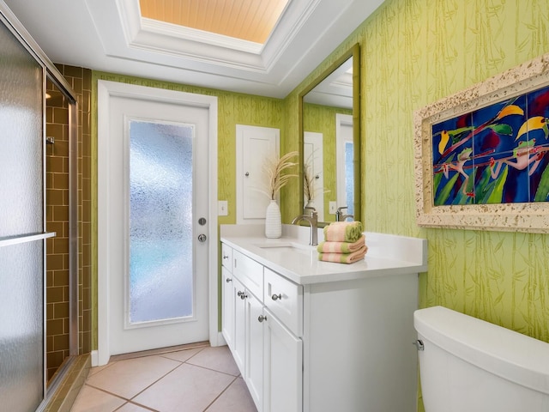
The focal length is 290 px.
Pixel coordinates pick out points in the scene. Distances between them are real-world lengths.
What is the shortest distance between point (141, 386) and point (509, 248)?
207 cm

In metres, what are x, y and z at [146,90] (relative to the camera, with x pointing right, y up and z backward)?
(-0.97, 0.87, -2.20)

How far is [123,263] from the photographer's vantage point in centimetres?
220

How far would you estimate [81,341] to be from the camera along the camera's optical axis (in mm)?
2033

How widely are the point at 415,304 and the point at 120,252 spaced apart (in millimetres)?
2010

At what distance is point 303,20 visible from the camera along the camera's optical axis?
156 centimetres

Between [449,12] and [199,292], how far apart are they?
2313mm

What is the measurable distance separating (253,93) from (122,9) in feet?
3.76

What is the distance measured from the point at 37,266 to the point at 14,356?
40cm

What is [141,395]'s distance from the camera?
1740 millimetres

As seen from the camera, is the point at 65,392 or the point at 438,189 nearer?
the point at 438,189

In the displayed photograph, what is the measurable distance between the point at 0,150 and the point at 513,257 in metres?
1.85

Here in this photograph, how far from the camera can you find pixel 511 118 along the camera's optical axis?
893 millimetres

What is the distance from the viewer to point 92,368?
2.04 metres

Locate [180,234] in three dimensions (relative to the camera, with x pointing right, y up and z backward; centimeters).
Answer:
(-75, -23, -233)

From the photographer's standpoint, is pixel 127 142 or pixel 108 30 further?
pixel 127 142

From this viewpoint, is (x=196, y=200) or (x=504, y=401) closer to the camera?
(x=504, y=401)

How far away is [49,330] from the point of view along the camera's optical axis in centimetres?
194

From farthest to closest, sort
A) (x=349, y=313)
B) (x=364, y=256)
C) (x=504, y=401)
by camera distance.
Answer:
(x=364, y=256)
(x=349, y=313)
(x=504, y=401)

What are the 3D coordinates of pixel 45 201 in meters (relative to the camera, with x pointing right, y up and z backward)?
(-1.14, 0.02, -1.45)

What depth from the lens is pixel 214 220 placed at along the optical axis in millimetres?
2357

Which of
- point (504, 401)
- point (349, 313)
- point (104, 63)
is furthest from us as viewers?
point (104, 63)

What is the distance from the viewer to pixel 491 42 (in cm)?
97
